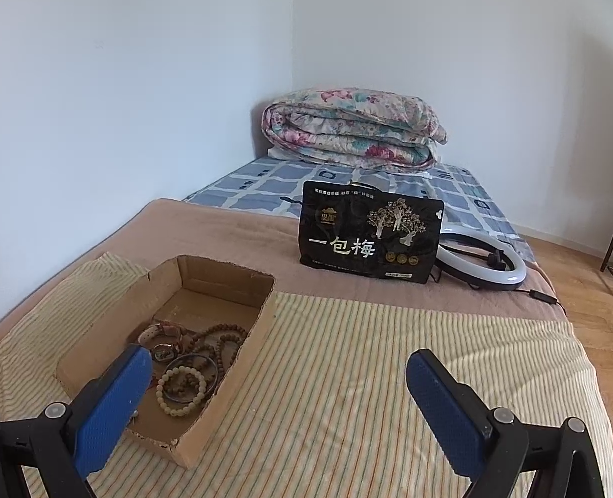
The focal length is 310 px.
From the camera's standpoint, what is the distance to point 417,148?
1136mm

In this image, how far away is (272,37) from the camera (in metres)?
1.189

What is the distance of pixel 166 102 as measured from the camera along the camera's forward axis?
0.688 m

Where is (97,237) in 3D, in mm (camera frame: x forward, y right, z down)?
(563, -455, -29)

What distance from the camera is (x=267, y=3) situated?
41.67 inches

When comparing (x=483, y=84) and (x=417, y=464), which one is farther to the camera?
(x=483, y=84)

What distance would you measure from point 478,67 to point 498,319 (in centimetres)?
147.6

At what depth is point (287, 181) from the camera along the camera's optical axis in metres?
1.003

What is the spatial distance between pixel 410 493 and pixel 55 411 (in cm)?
29.5

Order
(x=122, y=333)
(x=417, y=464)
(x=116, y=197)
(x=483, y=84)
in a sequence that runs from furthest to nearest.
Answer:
1. (x=483, y=84)
2. (x=116, y=197)
3. (x=122, y=333)
4. (x=417, y=464)

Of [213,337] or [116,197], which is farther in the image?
[116,197]

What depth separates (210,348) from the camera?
0.348 metres

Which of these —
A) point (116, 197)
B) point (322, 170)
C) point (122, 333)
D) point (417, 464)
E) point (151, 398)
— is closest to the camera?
point (417, 464)

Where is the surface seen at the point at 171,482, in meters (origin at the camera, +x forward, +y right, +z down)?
(0.203, -0.119, 0.217)

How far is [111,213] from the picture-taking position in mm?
596

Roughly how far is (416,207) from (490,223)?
0.538 meters

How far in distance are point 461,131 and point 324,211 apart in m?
1.363

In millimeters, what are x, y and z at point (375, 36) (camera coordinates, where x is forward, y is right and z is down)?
(1313, 390, -1110)

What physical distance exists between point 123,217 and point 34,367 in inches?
17.32

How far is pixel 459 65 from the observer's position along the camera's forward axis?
126.6 cm

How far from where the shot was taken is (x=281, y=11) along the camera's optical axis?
1.209 m

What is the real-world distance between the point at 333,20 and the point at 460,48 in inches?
27.20

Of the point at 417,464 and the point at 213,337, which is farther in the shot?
the point at 213,337
